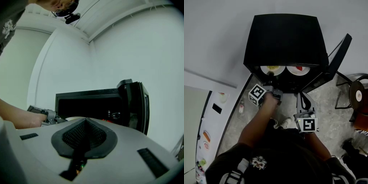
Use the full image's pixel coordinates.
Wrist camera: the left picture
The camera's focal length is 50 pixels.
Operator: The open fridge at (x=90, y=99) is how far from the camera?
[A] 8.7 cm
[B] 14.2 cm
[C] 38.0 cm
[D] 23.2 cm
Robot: [D]
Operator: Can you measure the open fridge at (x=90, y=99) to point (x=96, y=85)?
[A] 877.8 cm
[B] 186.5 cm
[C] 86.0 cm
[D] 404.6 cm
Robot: [C]
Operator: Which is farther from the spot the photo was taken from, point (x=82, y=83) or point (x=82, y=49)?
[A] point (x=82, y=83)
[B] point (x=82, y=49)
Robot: [B]
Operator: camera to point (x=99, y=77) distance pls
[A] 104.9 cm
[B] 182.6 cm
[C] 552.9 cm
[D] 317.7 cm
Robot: [A]
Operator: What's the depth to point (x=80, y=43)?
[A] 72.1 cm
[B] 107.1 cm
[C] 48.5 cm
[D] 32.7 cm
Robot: [B]
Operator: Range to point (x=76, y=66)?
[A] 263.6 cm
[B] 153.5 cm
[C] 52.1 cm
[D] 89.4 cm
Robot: [D]
